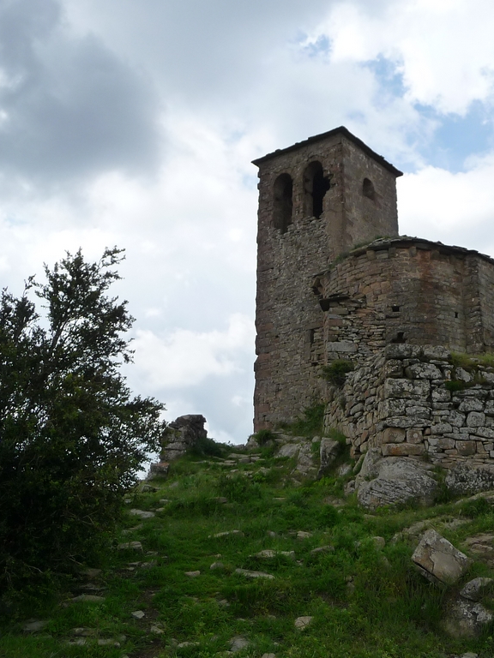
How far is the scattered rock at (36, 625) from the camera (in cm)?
714.1
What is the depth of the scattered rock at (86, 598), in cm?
765.6
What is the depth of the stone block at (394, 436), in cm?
1075.8
